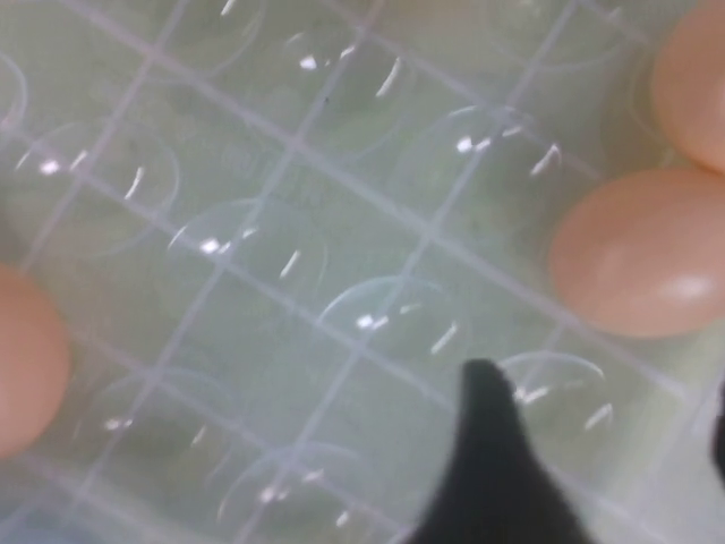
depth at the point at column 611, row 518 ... 21.6 cm
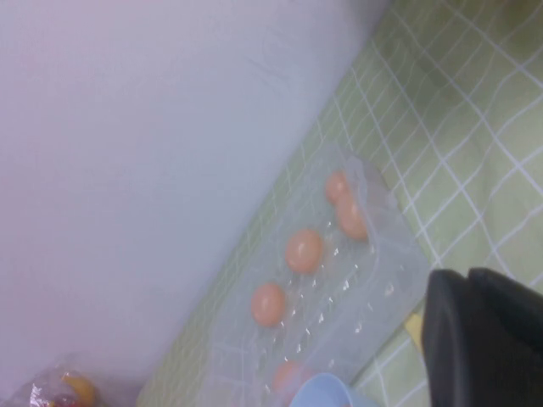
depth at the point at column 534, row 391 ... 6.3 cm
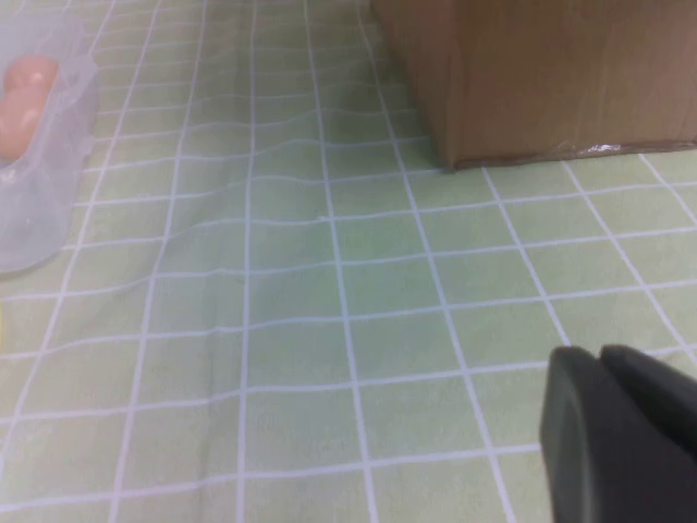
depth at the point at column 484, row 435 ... 26.3 cm
